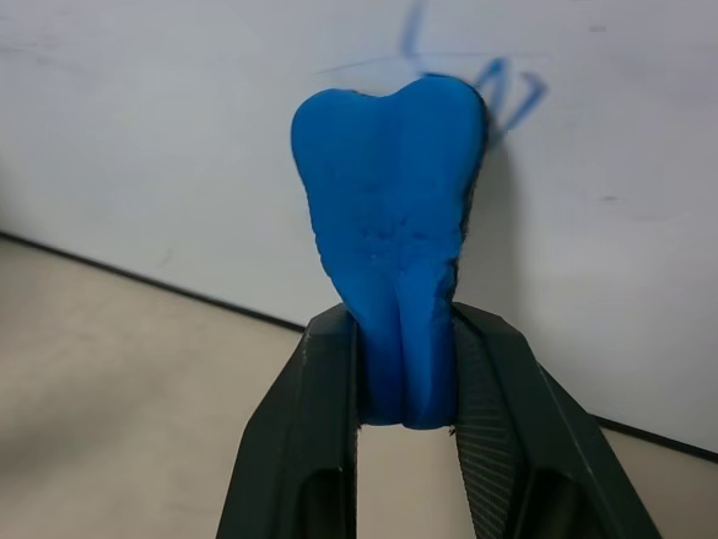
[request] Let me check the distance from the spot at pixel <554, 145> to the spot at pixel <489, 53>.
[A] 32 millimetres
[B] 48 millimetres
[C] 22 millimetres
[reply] C
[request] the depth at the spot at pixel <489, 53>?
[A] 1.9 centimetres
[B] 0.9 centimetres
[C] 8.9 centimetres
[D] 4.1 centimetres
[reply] C
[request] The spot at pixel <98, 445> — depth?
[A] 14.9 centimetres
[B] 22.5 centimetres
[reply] A
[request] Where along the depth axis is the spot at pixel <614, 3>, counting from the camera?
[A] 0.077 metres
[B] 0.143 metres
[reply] A
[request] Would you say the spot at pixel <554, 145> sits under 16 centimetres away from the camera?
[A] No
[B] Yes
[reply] B
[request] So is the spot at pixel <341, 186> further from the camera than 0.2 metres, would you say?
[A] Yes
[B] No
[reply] B
